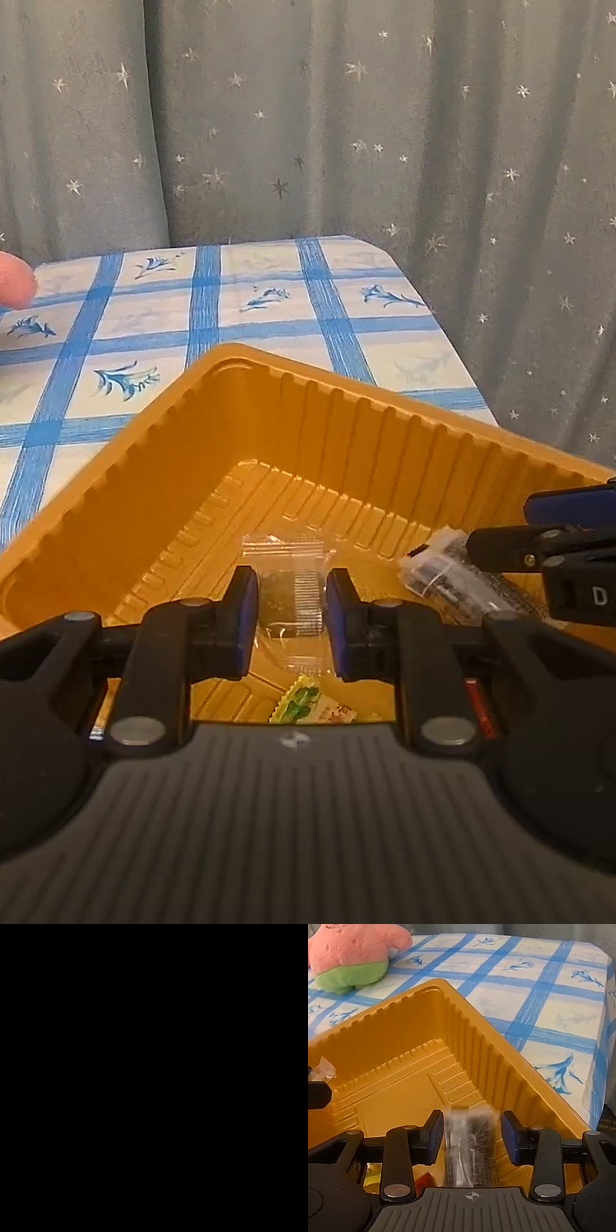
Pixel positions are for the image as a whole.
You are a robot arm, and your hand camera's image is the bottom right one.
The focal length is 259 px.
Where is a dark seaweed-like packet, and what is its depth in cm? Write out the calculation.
Location: (471, 1143)
Endpoints: (445, 1147), (494, 1147)
Apparent size = 494 − 445 = 49 px
Physical size ≈ 3.9 cm
Distance = focal length × physical size / apparent size = 259 × 3.9 / 49 = 20.6 cm
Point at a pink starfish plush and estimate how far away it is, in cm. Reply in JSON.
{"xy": [348, 937], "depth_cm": 38.5}
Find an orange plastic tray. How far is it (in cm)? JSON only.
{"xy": [482, 1040], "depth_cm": 21.8}
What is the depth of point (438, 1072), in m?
0.279
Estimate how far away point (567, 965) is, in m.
0.416
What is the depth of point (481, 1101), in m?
0.244
